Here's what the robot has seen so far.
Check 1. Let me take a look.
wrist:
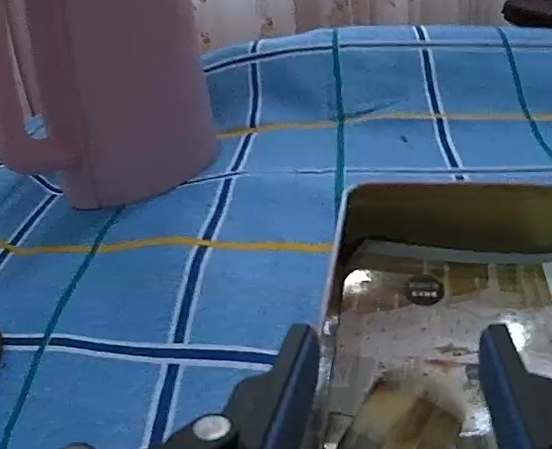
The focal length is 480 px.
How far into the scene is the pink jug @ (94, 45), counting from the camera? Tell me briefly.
274 mm or so.
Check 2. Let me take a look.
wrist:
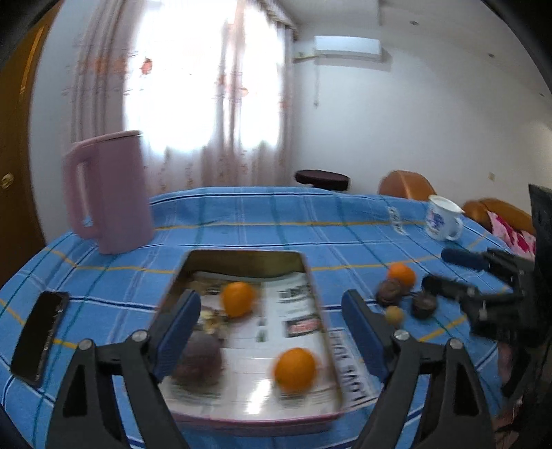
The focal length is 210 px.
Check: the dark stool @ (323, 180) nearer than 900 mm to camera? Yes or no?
no
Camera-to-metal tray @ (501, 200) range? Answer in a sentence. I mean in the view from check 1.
That's 204 mm.
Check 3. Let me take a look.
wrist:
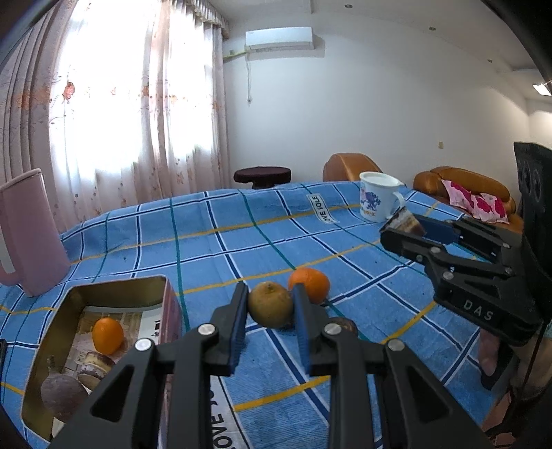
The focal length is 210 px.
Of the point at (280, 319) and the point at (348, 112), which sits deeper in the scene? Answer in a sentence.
My answer is the point at (348, 112).
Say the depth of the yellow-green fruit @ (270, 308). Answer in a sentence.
It's roughly 102 mm from the lens.
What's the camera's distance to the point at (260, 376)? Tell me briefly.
Estimated at 147 mm.
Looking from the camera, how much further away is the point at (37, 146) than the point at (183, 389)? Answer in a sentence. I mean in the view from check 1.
My estimate is 87 mm.
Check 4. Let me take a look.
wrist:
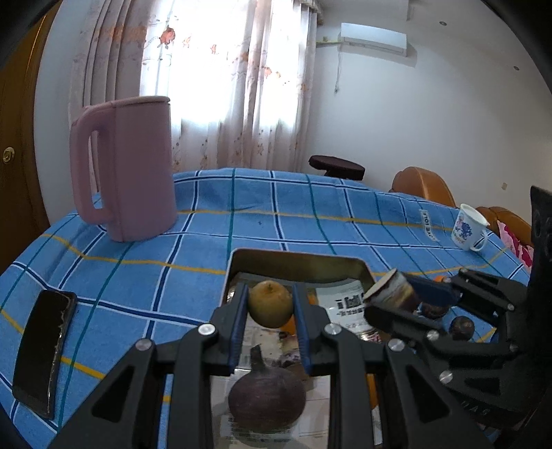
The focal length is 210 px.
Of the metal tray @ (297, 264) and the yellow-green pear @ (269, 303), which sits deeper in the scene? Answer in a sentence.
The metal tray is the more distant one.
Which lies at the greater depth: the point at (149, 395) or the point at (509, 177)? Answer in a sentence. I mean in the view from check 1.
The point at (509, 177) is further away.
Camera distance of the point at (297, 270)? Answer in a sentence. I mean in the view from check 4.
It's 235 mm away.
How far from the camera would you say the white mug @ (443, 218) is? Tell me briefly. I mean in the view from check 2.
Somewhere near 388 mm.
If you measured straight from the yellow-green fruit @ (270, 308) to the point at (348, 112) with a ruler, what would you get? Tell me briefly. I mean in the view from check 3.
Somewhere around 2623 mm.
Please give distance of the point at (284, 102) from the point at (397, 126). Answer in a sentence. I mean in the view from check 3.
I'd say 1425 mm.
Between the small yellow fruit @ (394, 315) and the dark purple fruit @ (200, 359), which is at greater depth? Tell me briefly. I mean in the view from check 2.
Probably the small yellow fruit.
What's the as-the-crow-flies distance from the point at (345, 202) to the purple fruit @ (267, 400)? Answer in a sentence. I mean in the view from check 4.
I get 393 mm.
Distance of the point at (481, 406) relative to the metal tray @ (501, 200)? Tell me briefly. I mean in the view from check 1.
approx 99 mm
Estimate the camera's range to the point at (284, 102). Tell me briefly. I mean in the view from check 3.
2135 mm.
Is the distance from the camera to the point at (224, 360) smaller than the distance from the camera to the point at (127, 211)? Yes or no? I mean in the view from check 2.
yes
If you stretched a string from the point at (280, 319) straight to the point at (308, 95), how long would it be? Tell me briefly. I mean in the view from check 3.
About 2619 mm, straight-line.
